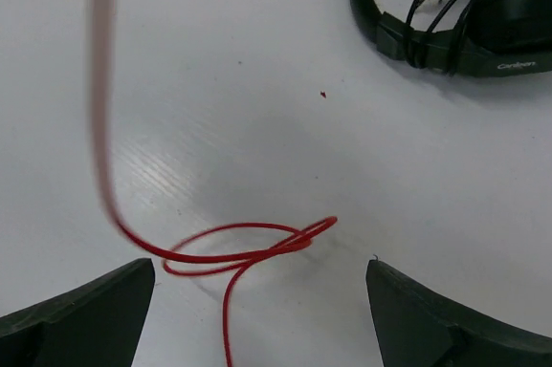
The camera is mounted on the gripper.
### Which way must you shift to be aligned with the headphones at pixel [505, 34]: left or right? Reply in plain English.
Aligning the TCP with the headphones at pixel [505, 34] requires a shift to the right.

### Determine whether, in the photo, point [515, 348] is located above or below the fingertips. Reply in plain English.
Point [515, 348] appears below the fingertips in the photo.

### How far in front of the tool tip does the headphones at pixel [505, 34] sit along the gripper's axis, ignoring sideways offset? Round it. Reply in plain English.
For the fingertips to be even with the headphones at pixel [505, 34], the arm must advance 15 centimeters.

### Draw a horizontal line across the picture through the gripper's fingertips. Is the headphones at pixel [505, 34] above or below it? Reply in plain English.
In the picture, the headphones at pixel [505, 34] is above the gripper's fingertips.

